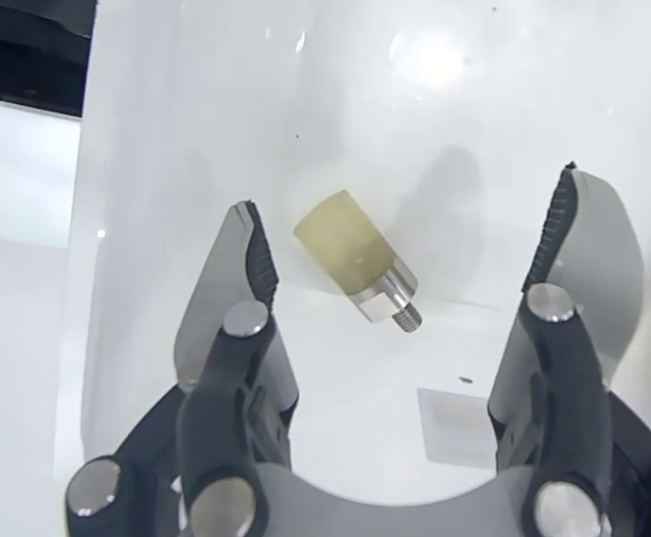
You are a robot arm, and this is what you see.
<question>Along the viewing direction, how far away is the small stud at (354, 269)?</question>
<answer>roughly 7.2 inches</answer>
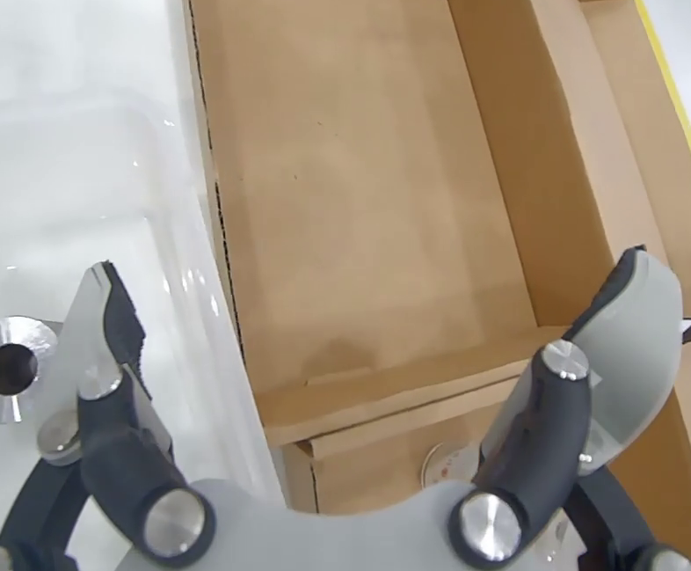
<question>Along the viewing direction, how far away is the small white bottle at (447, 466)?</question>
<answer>roughly 9.8 inches</answer>
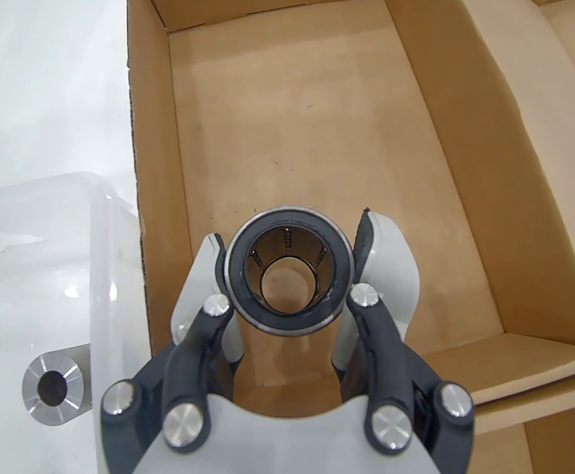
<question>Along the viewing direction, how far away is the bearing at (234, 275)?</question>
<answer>roughly 4.2 inches</answer>
